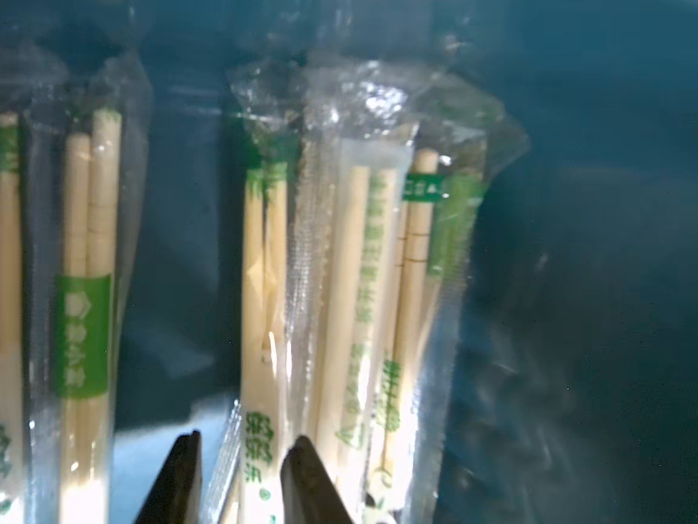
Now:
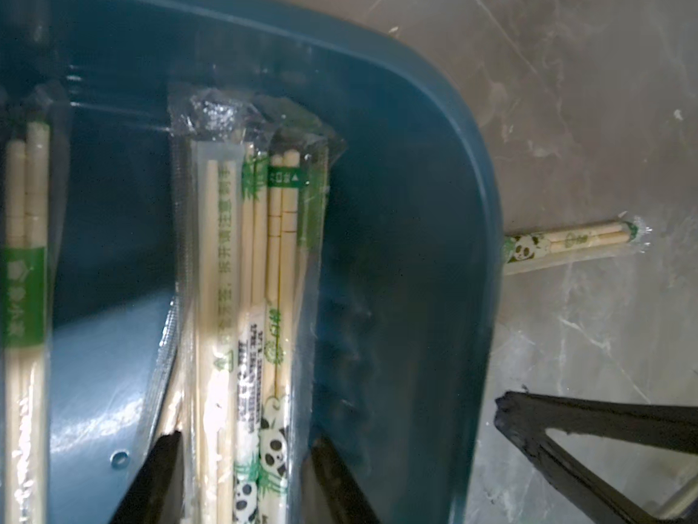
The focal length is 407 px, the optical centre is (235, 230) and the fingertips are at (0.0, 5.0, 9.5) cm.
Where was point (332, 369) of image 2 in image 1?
[462, 433]
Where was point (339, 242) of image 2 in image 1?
[489, 272]
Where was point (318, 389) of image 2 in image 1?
[445, 460]
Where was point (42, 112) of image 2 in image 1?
[113, 96]
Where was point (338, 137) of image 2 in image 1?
[520, 133]
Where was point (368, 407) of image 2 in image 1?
[504, 484]
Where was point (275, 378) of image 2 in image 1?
[386, 448]
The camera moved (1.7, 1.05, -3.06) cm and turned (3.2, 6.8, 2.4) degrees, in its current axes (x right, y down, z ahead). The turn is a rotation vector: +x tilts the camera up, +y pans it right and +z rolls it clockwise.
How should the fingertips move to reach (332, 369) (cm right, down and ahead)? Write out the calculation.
In image 1: (462, 433)
Lens distortion: small
With the camera's turn undone = (462, 433) rotated by (-3.2, -6.8, -2.4) degrees = (416, 441)
Shift in x = 416 − 332 = 84 px
Pixels from centre = 416 − 235 = 181 px
Depth = (focal length × move right − pixels from centre × move ahead) / shift = (407 × 1.7 − 181 × (-3.06)) / 84 = (691.9 − (-553.86)) / 84 = 1245.76 / 84 = 14.8 cm
Right of the camera ≈ 3.6 cm
Down from the camera ≈ 4.8 cm
Offset = (right, down, depth) − fingertips = (3.6, 4.8, 14.8) − (0.0, 5.0, 9.5) = (3.6, -0.2, 5.3) cm
If I closed now, would that point be between the fingertips? no
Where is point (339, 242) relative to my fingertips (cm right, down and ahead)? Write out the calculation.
In image 1: (489, 272)
Lens distortion: small
With the camera's turn undone = (489, 272) rotated by (-3.2, -6.8, -2.4) degrees = (429, 283)
Shift in x = 429 − 339 = 90 px
Pixels from centre = 429 − 235 = 194 px
Depth = (focal length × move right − pixels from centre × move ahead) / shift = (407 × 1.7 − 194 × (-3.06)) / 90 = (691.9 − (-593.64)) / 90 = 1285.54 / 90 = 14.3 cm
Right of the camera = (x − centre x) × depth / focal length = (339 − 235) × 14.3 / 407 = 3.7 cm
Down from the camera = (y − centre y) × depth / focal length = (242 − 230) × 14.3 / 407 = 0.4 cm
Offset = (right, down, depth) − fingertips = (3.7, 0.4, 14.3) − (0.0, 5.0, 9.5) = (3.7, -4.6, 4.8) cm
If I closed now, would that point be between the fingertips? no
